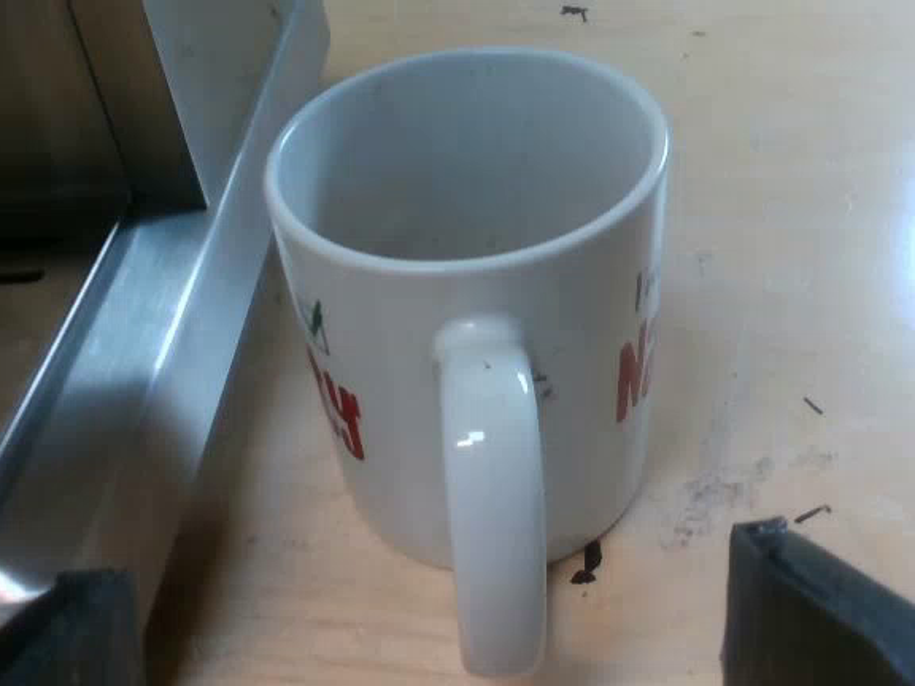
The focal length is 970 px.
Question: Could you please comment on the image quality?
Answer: The image is somewhat soft and grainy, with a bright glare on the right side of the surface.

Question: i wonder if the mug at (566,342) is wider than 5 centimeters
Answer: Yes.

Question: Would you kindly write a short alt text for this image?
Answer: White mug with red lettering on a wooden surface next to a metal frame.

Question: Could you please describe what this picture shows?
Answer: A white mug with red lettering stands on a light wooden surface scattered with small dark flecks, beside a shiny metal frame, with dark gripper tips visible at the lower corners.

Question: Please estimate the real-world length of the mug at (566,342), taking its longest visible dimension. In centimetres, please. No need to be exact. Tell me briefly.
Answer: 12 centimeters or so.

